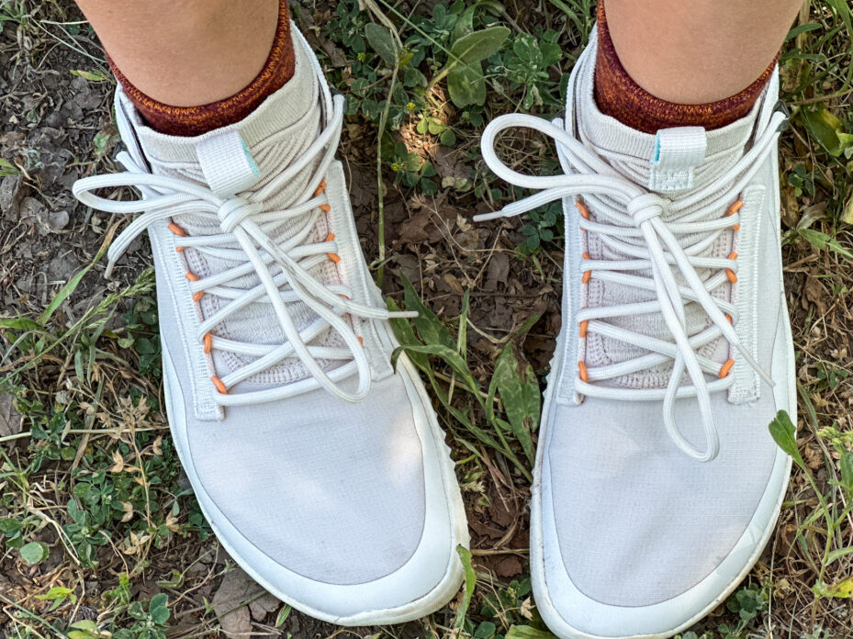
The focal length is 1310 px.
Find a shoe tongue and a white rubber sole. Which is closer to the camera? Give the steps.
Shoe tongue: pixel (244, 177), depth ≈ 47.4 cm
White rubber sole: pixel (693, 613), depth ≈ 53.5 cm
Depths: 47.4 < 53.5
Answer: shoe tongue
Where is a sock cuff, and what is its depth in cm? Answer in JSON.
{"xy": [226, 106], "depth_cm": 46.8}
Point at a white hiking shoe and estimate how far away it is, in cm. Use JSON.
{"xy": [656, 369], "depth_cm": 52.7}
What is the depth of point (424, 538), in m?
0.531
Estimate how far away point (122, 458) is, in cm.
57.8
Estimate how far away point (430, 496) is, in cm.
53.9
